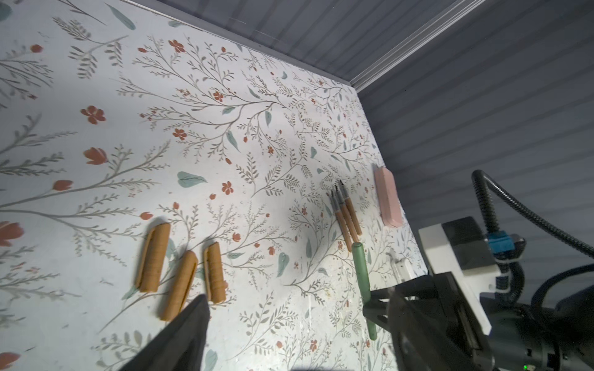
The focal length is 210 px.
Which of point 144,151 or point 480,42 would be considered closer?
point 144,151

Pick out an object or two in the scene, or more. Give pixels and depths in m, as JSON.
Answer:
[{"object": "pink block", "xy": [387, 199], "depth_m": 0.569}]

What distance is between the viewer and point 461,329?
18.2cm

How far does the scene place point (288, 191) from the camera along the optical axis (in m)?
0.347

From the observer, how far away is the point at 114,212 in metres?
0.184

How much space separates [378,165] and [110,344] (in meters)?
0.669

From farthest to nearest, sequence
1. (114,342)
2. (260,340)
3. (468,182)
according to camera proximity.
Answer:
(468,182) > (260,340) > (114,342)

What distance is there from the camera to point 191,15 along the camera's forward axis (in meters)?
0.332

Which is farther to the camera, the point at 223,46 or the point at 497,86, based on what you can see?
the point at 497,86

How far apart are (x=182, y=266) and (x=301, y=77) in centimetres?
44.5

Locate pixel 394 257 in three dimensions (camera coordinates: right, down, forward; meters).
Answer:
(0.259, 0.177, 0.549)

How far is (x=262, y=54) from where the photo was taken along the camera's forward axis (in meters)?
0.411

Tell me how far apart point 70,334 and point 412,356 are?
21.9 cm

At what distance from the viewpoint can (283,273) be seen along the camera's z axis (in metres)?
0.290

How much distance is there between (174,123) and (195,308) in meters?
0.225

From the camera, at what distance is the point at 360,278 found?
0.739 feet

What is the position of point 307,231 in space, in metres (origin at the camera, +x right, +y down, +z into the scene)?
(0.017, 0.071, 0.347)

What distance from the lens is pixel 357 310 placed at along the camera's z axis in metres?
0.377
